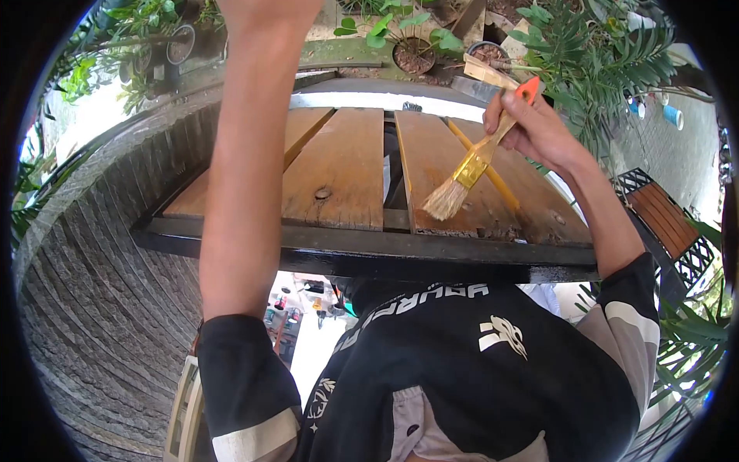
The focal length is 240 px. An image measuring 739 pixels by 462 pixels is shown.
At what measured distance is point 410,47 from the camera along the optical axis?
1.201 m

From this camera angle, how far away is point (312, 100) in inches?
30.07

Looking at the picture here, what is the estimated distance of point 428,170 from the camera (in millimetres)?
336

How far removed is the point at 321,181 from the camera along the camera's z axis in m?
0.296

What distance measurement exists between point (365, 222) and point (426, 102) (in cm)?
76.1

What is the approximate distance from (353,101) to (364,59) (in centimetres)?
118.5

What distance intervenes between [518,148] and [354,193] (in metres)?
0.204

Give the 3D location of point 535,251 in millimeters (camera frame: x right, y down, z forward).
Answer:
(193, 23, 229)

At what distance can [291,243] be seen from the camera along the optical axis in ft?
0.725

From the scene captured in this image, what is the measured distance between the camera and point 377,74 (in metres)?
1.605

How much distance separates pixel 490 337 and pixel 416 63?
1.635 m

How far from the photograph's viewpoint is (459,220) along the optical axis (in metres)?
0.249

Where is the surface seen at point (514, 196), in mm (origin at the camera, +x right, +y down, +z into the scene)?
(215, -52, 306)

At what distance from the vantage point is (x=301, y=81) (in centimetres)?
95.0

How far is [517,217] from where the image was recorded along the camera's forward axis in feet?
0.932

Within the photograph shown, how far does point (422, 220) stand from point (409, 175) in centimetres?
10.8

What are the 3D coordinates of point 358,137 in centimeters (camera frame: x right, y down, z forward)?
(-2.2, -18.5, 44.6)
